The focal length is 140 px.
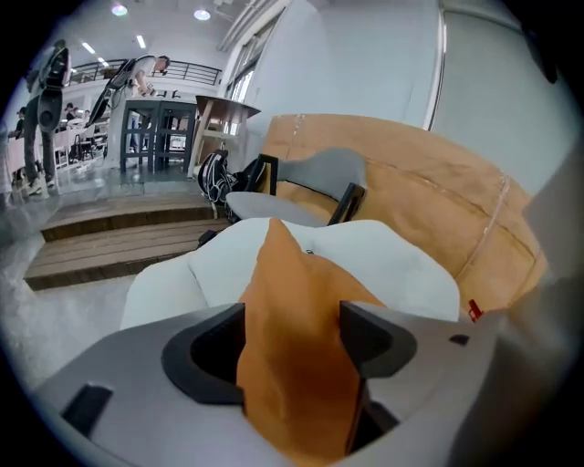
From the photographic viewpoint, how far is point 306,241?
0.269 m

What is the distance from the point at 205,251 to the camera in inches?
8.89

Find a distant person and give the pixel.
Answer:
(145, 69)

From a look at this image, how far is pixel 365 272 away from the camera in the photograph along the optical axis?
0.804 ft

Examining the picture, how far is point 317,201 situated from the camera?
83.8 cm

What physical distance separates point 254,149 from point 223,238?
134.3cm

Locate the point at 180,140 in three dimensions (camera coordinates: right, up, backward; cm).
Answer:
(-163.7, 133.4, -140.3)

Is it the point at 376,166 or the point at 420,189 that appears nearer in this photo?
the point at 420,189

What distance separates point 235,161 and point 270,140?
0.581 m

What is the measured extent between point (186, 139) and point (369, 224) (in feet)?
6.089

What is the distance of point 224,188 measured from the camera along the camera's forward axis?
0.875m

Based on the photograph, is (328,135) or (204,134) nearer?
(328,135)

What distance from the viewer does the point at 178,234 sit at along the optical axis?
0.710 metres

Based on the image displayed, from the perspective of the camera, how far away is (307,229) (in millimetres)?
290

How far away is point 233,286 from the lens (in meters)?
0.191

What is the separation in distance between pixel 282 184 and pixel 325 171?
444 mm

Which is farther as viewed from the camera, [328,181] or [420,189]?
[328,181]

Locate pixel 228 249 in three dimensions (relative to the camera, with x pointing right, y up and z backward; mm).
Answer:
(-113, -27, -222)
